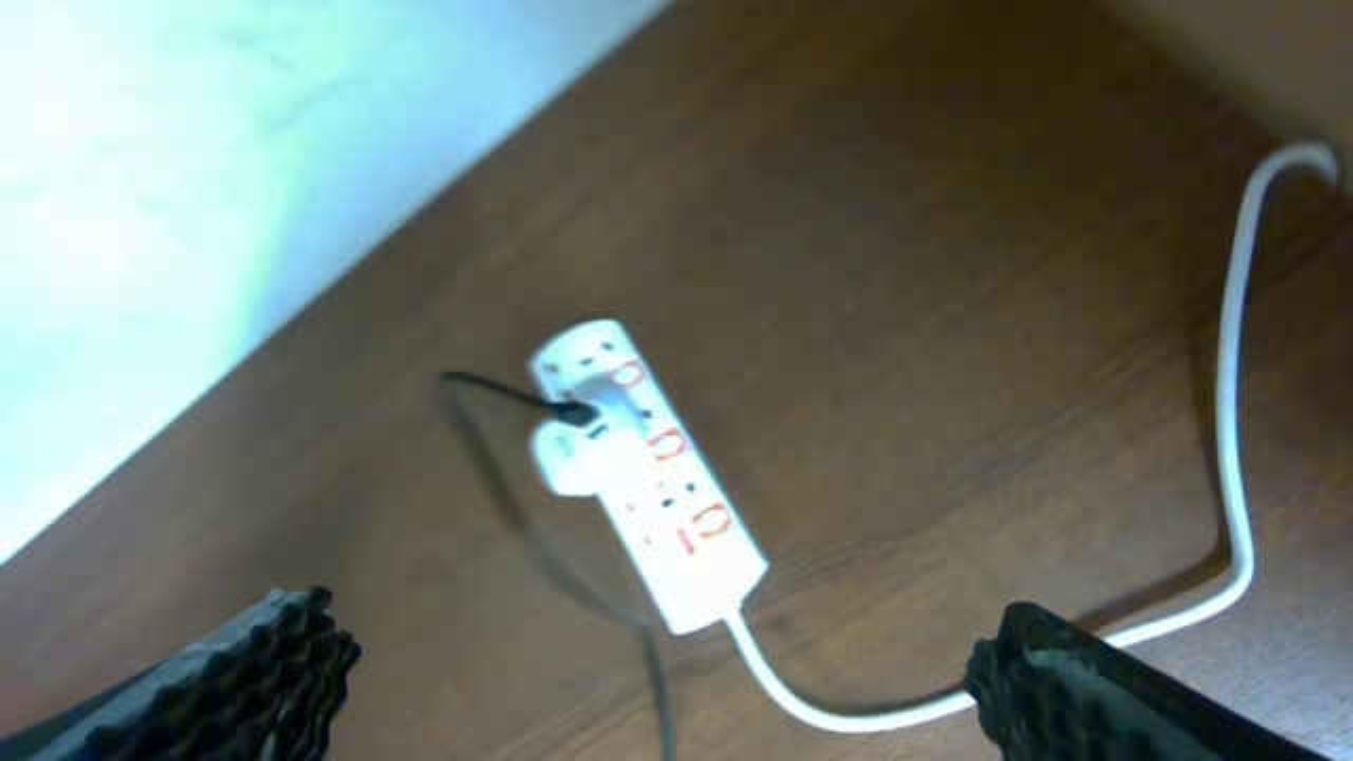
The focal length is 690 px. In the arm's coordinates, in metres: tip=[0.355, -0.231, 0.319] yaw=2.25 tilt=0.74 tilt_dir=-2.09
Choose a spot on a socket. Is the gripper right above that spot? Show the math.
Socket: at (626, 461)
Where the gripper would land: (851, 571)
Offset right in the image ≈ -0.129 m
Offset up in the image ≈ 0.064 m
Image right, in the arm's axes = (cos(yaw), sin(yaw)) = (cos(2.25), sin(2.25)) = (-0.628, 0.778)
Image up, in the arm's axes = (-sin(yaw), cos(yaw)) = (-0.778, -0.628)
Move = offset right × image right + offset up × image up = -0.129 × (-0.628, 0.778) + 0.064 × (-0.778, -0.628) = (0.031, -0.141) m
New position = tip + move = (0.355, -0.231) + (0.031, -0.141) = (0.386, -0.372) m
Length of the move = √(0.031² + (-0.141)²) = 0.144 m
Lined up (within 0.02 m)? 0.144 ≥ 0.02, so no
